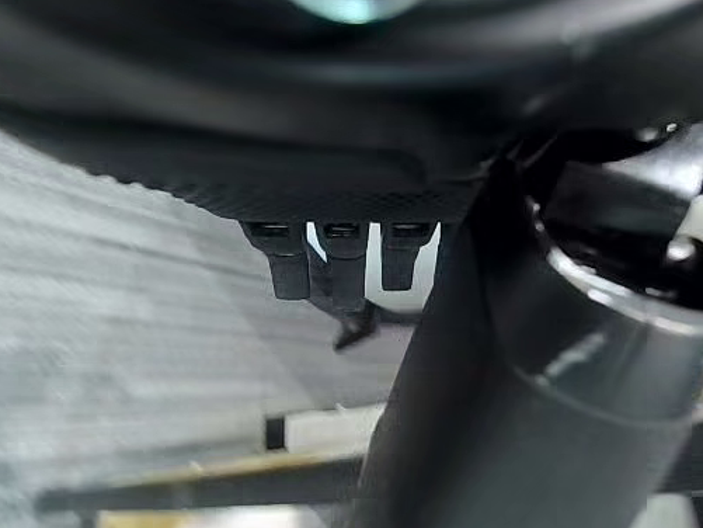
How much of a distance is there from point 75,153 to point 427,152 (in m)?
0.052

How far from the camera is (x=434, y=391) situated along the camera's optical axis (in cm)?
6.7

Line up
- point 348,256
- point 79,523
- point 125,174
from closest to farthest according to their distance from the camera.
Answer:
point 125,174, point 348,256, point 79,523

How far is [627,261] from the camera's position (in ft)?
0.182

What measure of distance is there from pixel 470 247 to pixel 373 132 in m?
0.022

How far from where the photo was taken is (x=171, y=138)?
6.3 centimetres

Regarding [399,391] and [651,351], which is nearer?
[651,351]

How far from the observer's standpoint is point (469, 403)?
0.061m

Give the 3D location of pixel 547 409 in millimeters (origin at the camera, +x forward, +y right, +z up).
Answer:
(54, 26, -19)

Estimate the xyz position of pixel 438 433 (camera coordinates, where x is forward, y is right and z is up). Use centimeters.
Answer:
(6.6, 1.4, -2.7)

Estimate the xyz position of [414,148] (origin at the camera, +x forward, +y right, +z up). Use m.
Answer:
(0.063, 0.009, 0.017)

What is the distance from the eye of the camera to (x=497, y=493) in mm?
61

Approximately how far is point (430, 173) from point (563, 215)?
0.022 meters

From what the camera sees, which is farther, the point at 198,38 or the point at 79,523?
the point at 79,523

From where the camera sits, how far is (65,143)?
0.065 metres

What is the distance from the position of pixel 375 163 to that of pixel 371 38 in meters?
0.020

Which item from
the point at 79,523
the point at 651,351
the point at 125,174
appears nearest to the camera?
the point at 651,351

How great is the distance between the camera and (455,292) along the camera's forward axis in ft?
0.206

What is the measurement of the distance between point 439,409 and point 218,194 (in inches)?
2.13

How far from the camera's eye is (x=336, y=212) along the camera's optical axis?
0.089 metres

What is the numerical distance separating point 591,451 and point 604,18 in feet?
0.173

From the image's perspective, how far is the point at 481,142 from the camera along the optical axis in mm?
59

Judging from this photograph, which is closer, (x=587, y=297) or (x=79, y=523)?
(x=587, y=297)
